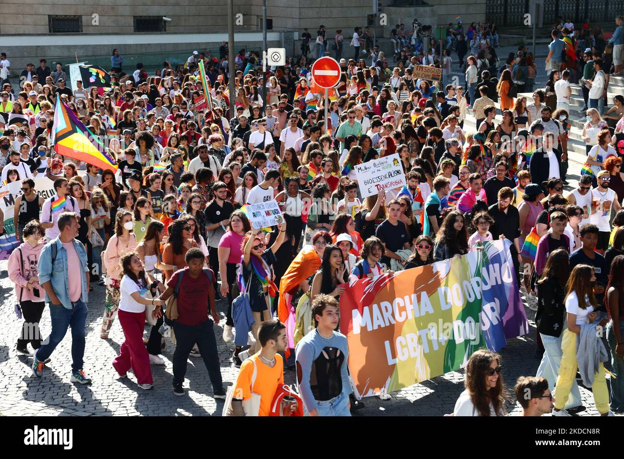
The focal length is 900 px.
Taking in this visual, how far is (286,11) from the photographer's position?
44312 millimetres

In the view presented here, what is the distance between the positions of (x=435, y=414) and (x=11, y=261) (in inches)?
177

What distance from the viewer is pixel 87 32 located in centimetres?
4194

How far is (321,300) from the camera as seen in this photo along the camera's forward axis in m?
6.43

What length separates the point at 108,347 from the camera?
947 centimetres

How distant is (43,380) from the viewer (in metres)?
8.48

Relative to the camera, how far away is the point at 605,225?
1075cm

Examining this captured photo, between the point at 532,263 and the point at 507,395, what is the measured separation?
4.10 meters

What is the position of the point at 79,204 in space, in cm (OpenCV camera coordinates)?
(-301, -33, 1163)

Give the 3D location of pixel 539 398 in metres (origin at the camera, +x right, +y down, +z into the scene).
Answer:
(1.39, 1.03, 5.49)

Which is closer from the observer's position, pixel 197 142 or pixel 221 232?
pixel 221 232

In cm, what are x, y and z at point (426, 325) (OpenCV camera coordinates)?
(105, 88, 824)

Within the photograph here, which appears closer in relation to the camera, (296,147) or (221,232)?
(221,232)

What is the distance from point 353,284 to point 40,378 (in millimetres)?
3157

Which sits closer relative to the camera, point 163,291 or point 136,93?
point 163,291

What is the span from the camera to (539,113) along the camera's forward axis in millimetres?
16500

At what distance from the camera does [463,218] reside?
30.5 feet

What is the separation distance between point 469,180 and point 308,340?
547 cm

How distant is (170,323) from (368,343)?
5.94 ft

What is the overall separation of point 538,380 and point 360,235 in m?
5.53

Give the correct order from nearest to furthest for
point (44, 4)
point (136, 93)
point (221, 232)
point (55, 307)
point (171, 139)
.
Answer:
point (55, 307) < point (221, 232) < point (171, 139) < point (136, 93) < point (44, 4)

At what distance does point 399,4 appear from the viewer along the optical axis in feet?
140
